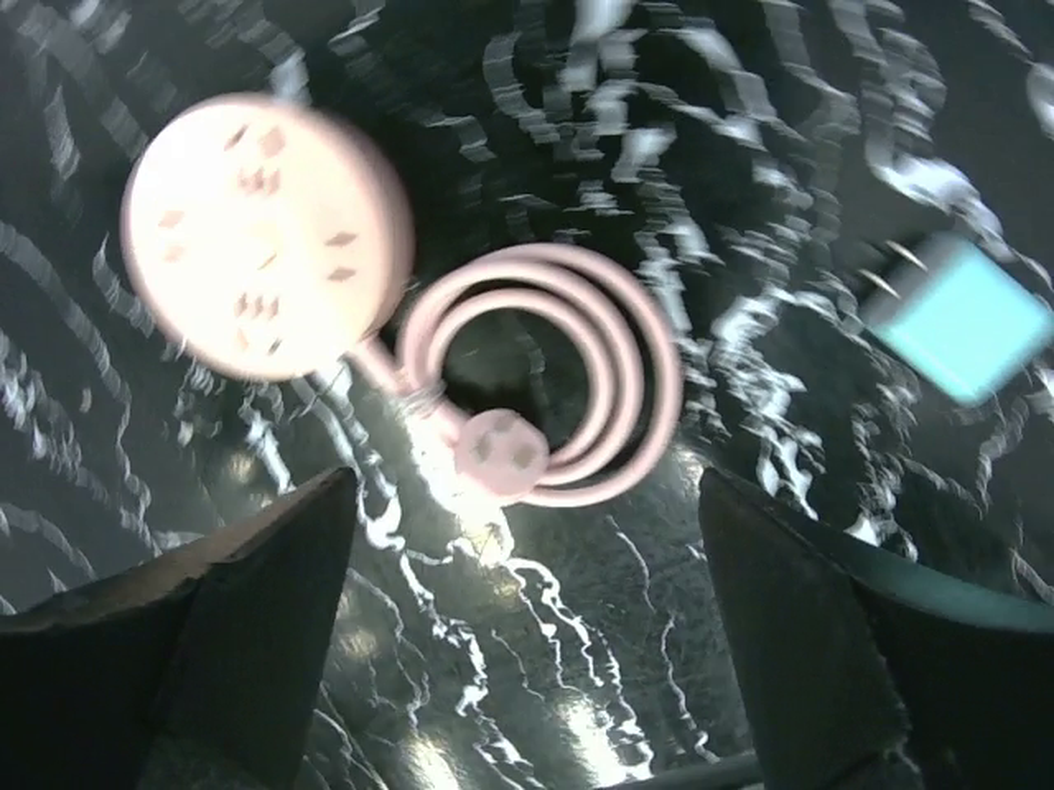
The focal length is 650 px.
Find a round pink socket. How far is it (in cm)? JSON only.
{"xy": [265, 229], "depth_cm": 23.5}
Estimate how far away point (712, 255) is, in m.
0.250
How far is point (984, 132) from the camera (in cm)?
22.7
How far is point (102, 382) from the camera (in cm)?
29.3
